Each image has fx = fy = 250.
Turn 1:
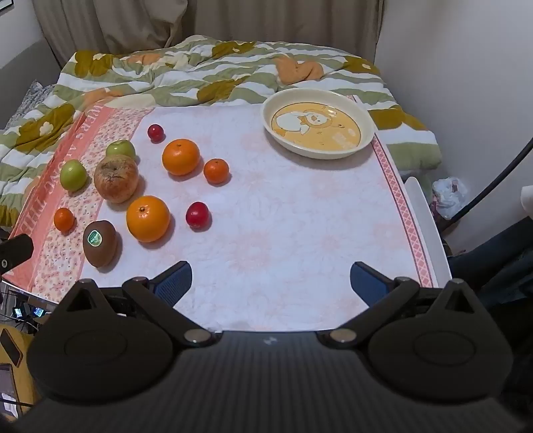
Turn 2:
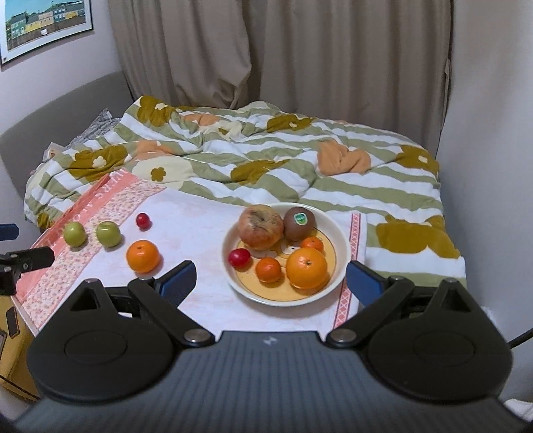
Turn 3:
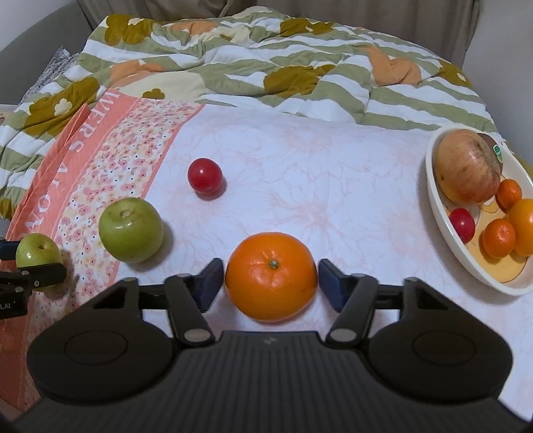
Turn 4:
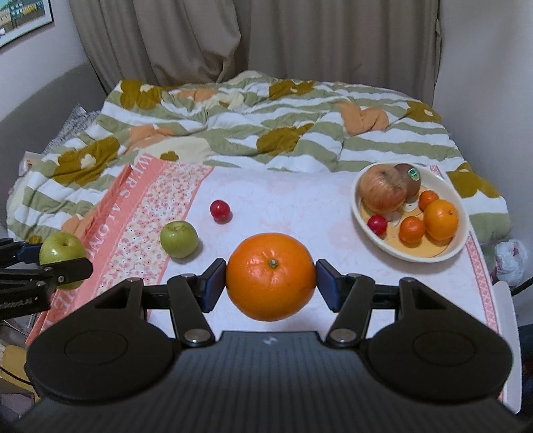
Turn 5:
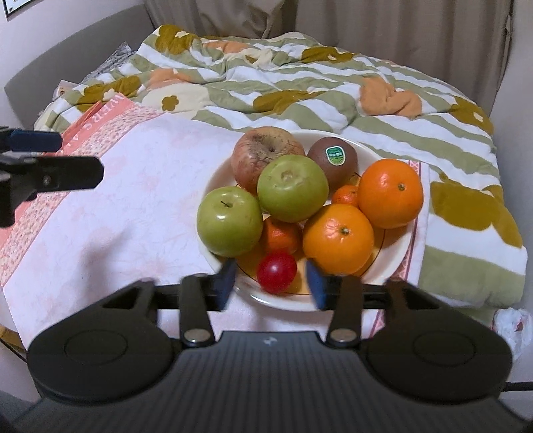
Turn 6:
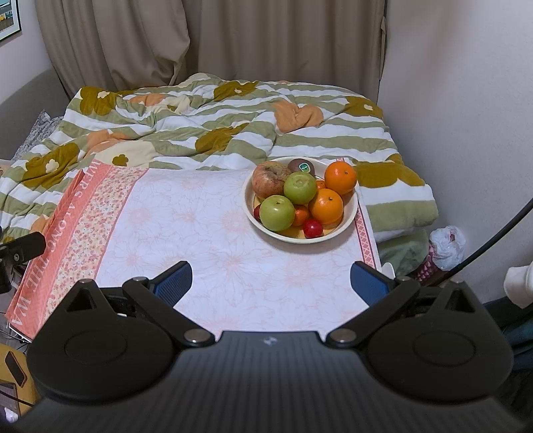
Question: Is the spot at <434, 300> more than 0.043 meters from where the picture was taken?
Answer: Yes

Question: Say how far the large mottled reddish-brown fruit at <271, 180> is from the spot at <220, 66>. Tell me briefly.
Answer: Best guess: 1.263 meters.

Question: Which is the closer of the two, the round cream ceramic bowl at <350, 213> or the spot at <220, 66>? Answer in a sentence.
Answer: The round cream ceramic bowl at <350, 213> is nearer.

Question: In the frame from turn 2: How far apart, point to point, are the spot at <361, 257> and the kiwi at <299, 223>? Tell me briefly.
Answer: roughly 0.117 meters

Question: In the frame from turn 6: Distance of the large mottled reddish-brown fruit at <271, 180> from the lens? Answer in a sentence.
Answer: It's roughly 0.400 meters from the lens.

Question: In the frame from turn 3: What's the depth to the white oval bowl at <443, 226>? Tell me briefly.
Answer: 0.164 meters, roughly.

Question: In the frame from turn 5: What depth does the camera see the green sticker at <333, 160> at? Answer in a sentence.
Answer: I'd estimate 0.232 meters.

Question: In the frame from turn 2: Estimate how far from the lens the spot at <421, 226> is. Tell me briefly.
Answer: About 0.537 meters.

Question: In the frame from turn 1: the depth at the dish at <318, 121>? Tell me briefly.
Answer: Close to 0.437 meters.

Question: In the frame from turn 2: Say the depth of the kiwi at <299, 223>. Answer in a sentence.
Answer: Its depth is about 0.392 meters.

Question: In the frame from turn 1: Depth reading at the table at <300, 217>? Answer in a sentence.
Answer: It's roughly 0.323 meters from the lens.

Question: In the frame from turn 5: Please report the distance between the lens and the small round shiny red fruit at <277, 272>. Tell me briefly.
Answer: Looks like 0.166 meters.

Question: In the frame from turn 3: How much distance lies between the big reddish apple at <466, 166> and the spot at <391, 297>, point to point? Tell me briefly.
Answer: About 0.153 meters.

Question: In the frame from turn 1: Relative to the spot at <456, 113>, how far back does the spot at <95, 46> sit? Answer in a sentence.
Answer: I'd say 0.384 meters.

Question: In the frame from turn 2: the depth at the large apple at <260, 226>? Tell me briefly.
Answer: Around 0.364 meters.

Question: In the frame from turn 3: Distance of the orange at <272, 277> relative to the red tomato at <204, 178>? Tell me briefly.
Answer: 0.108 meters or so.

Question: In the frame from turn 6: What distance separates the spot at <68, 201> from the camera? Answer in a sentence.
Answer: That's 0.440 meters.

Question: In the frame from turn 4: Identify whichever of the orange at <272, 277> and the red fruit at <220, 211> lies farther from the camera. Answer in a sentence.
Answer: I'd go with the red fruit.

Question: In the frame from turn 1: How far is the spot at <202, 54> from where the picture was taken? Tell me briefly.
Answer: Estimated at 1.029 meters.

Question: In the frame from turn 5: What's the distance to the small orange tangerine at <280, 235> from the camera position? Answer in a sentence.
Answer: That's 0.197 meters.

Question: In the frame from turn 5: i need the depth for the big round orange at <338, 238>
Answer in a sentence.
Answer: The camera is 0.175 meters from the big round orange at <338, 238>.

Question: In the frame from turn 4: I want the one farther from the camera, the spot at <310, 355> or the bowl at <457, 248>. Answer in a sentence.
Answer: The bowl at <457, 248> is the farther one.

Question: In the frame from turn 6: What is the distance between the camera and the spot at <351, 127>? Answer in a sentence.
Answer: It's about 0.941 meters away.

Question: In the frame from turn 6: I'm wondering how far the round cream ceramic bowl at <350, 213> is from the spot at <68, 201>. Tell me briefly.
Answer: 0.607 meters

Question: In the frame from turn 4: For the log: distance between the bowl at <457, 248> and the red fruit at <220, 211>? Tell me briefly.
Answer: Just about 0.344 meters.

